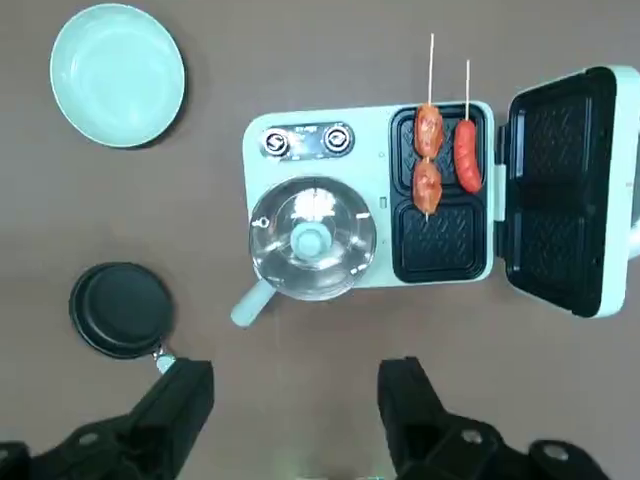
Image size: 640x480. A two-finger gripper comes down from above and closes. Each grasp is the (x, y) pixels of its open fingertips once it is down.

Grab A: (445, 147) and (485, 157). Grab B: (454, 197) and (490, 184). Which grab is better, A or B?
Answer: A

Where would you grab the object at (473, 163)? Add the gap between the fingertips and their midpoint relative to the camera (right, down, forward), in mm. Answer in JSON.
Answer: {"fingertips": [[449, 161], [481, 157]], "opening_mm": 45, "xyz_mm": [199, -119, 540]}

